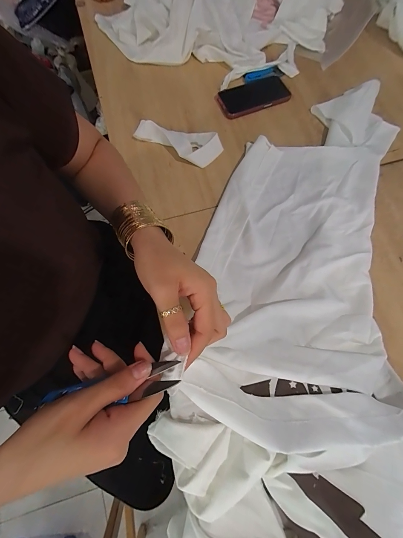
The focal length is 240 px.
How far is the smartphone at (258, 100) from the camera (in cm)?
57.5
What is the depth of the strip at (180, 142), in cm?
52.1
